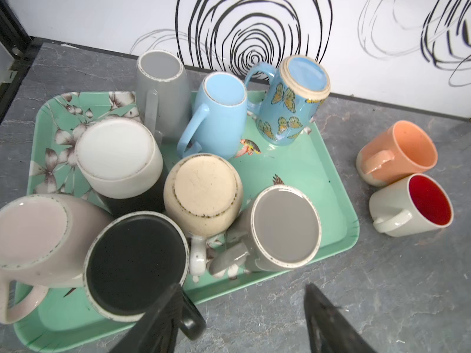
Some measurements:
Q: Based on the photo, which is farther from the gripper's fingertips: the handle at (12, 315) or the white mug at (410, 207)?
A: white mug
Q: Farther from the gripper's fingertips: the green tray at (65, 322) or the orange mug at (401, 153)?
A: orange mug
